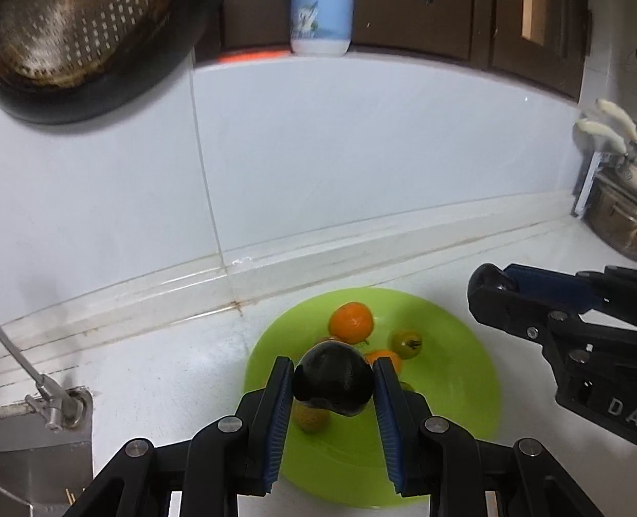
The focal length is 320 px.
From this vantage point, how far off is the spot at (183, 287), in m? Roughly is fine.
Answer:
0.31 m.
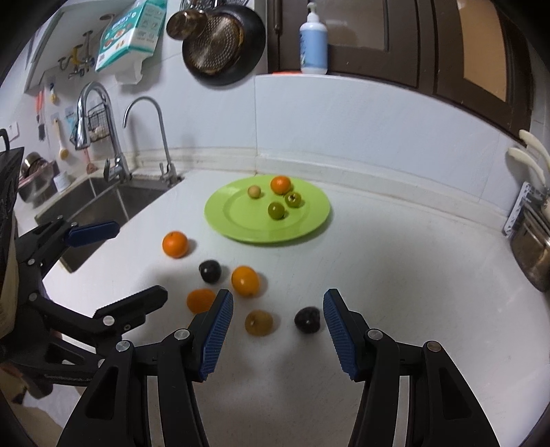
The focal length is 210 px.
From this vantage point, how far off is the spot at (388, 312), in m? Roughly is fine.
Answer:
0.21 m.
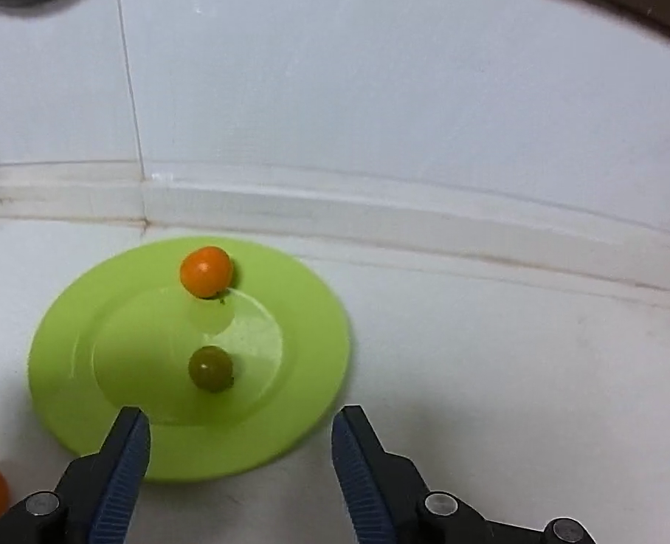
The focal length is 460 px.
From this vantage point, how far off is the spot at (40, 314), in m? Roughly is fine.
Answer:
0.31 m.
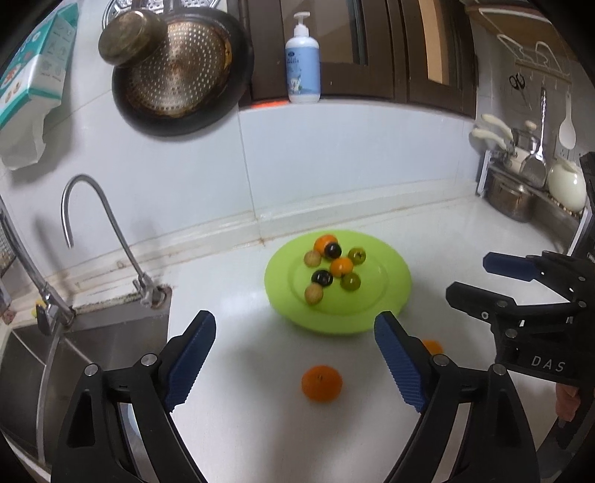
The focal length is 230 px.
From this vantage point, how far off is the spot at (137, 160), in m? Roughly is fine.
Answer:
0.29 m.
